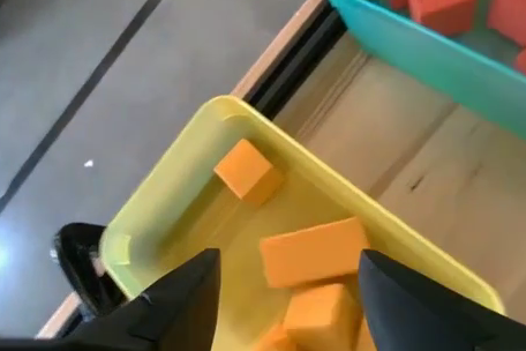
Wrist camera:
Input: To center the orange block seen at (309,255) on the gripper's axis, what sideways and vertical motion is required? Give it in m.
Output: 0.016 m to the right and 0.044 m down
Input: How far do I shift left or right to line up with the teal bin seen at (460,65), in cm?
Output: 8.8 cm to the right
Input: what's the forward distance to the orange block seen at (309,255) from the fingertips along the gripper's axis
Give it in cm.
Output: 9.0 cm
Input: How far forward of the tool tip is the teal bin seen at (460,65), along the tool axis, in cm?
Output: 9.9 cm
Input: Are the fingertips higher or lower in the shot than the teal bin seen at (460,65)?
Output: lower
